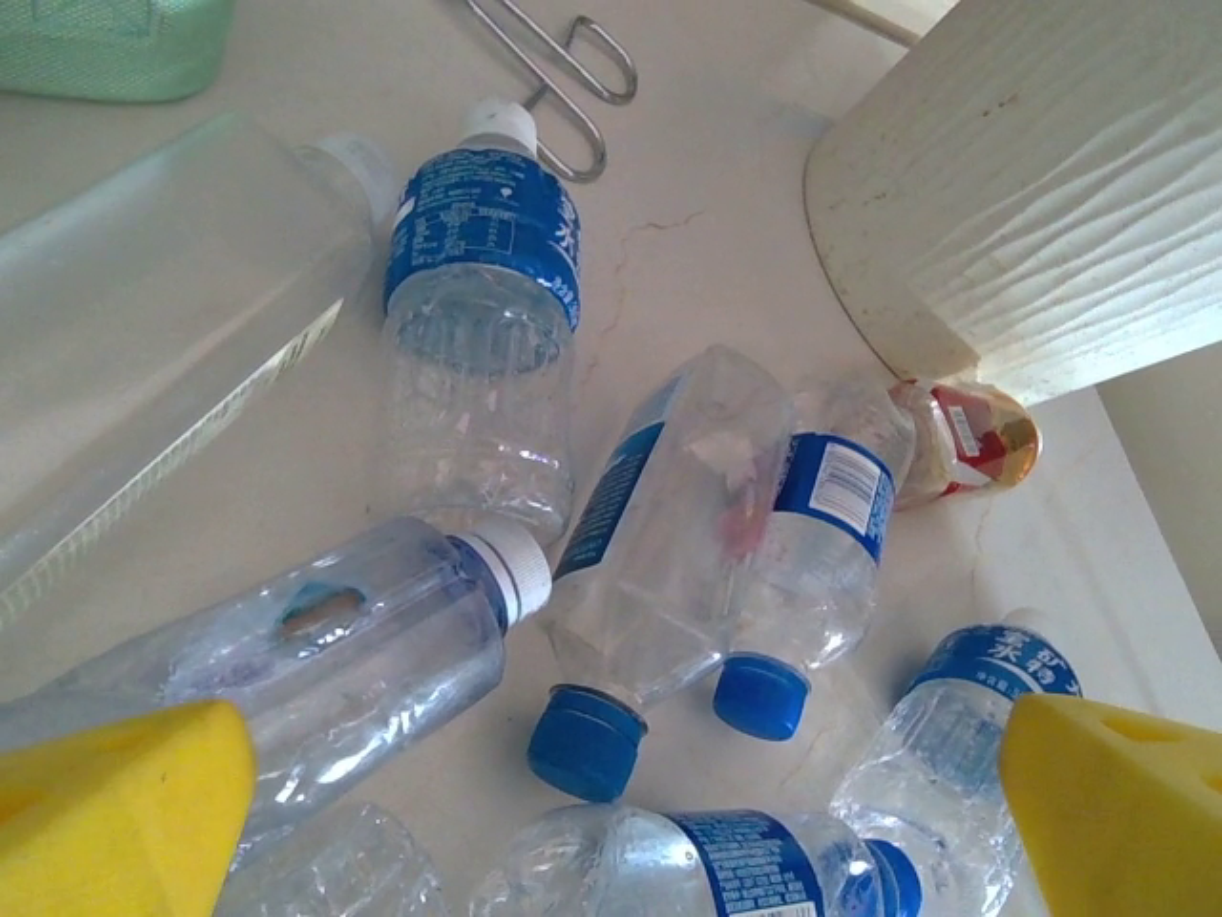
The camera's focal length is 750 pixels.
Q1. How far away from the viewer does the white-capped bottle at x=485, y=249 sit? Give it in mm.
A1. approximately 222 millimeters

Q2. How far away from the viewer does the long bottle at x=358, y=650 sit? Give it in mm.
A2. approximately 175 millimeters

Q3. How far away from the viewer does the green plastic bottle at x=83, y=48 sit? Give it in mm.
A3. approximately 210 millimeters

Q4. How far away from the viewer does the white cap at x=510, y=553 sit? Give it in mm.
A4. approximately 212 millimeters

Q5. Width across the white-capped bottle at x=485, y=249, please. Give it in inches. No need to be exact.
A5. approximately 2 inches

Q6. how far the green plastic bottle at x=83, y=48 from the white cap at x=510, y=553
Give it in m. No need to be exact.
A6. approximately 0.19 meters

